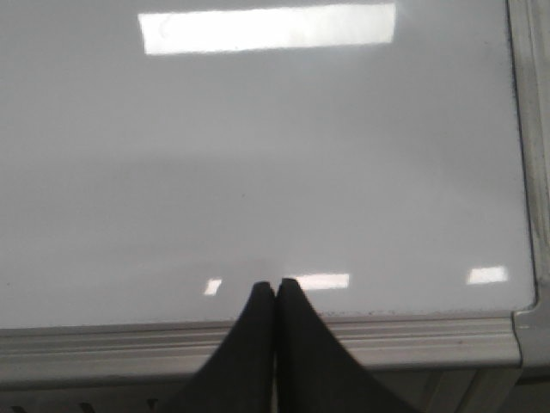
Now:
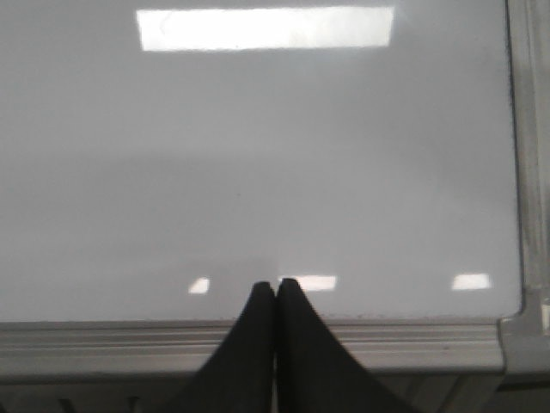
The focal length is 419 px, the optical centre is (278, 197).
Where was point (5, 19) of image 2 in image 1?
[7, 28]
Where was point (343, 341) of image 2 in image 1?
[351, 338]
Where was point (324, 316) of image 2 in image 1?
[334, 314]
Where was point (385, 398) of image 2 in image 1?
on the gripper
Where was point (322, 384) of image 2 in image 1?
on the gripper
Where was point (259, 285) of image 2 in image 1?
on the gripper
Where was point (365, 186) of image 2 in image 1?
[369, 183]
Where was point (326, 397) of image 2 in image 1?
on the gripper
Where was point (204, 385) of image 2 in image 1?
on the gripper
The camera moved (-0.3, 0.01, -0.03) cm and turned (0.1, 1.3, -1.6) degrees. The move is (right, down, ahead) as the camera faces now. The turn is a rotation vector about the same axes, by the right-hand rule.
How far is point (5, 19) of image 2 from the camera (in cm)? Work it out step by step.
In image 1: (7, 28)
Lens distortion: small
Corrected for the turn = (7, 28) rotated by (-0.1, -1.3, 1.6) degrees = (-2, 19)
Disparity in x = -2 - 5 = -7 px, too small to triangulate
Estimated depth ≈ 21.2 cm
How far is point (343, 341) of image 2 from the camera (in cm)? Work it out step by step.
In image 1: (351, 338)
Lens distortion: small
Corrected for the turn = (351, 338) rotated by (-0.1, -1.3, 1.6) degrees = (337, 340)
Disparity in x = 337 - 343 = -6 px, too small to triangulate
Estimated depth ≈ 19.6 cm
